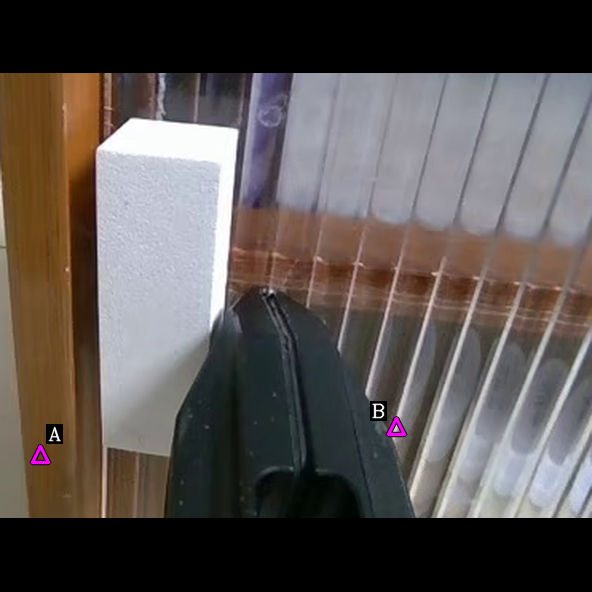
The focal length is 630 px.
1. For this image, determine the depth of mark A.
about 10.6 centimeters
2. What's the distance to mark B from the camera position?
about 12.5 centimeters
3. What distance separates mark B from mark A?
about 6.6 centimeters
